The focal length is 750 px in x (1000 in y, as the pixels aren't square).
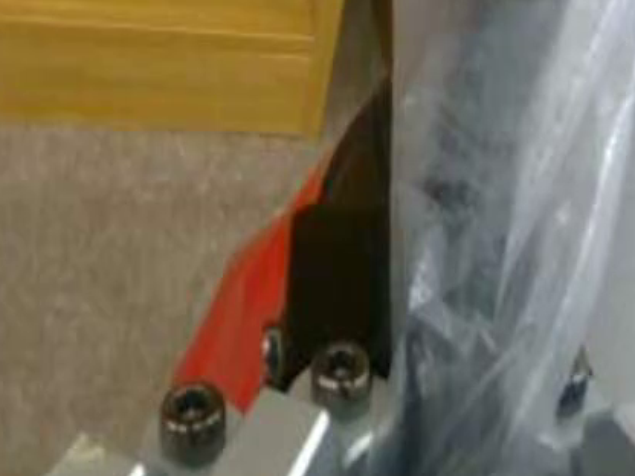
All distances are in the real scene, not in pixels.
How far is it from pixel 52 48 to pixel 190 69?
0.111 metres

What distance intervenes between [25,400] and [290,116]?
0.285 metres

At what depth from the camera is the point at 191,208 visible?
2.102 feet

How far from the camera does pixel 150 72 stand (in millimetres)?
630

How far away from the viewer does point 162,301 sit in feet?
1.954

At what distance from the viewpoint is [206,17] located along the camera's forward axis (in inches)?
24.22

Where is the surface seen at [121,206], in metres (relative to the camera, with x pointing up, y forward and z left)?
(0.021, 0.628, 0.165)

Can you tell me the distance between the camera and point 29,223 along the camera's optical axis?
0.604 metres

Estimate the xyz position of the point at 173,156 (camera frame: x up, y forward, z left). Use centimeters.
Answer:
(5.5, 66.1, 12.9)

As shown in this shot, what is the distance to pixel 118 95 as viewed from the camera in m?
0.641

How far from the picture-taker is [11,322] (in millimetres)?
565

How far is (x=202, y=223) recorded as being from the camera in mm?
635

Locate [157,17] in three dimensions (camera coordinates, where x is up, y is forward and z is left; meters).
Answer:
(0.136, 0.607, 0.132)

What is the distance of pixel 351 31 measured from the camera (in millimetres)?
768
